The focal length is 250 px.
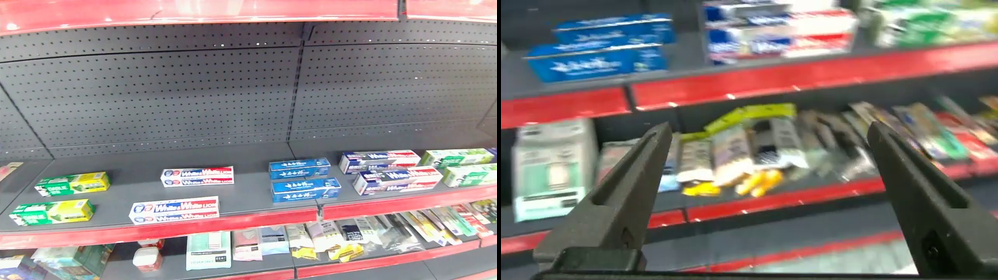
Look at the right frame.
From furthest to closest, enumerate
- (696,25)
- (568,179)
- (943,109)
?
(943,109), (568,179), (696,25)

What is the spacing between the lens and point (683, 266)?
0.95 m

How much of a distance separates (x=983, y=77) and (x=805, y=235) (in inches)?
34.29

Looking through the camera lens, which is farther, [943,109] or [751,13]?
[943,109]

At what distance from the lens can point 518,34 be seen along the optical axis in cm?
52.0

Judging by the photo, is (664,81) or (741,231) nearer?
(664,81)

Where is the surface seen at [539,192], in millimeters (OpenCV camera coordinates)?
(-549, 136, 689)

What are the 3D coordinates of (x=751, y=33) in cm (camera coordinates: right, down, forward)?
(0.7, -15.7, 37.9)

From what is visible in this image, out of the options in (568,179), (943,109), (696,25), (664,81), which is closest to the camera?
(664,81)

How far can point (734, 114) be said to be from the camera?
0.80 metres

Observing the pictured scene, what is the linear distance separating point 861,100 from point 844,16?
58.5 centimetres

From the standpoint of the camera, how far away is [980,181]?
1.13 metres

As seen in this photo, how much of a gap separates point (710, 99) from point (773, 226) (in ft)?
2.53

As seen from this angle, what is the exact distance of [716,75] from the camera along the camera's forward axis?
1.294 feet

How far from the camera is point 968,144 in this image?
0.80 metres

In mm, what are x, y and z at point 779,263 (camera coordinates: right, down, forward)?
(124, 479, 1016)

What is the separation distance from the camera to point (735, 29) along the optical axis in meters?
0.37

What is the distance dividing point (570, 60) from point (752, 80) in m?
0.26

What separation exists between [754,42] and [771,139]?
0.36 meters

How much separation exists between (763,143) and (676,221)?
319mm

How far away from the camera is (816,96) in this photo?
861 millimetres

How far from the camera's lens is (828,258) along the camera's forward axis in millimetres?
1017

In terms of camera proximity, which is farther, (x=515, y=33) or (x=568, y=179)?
(x=568, y=179)
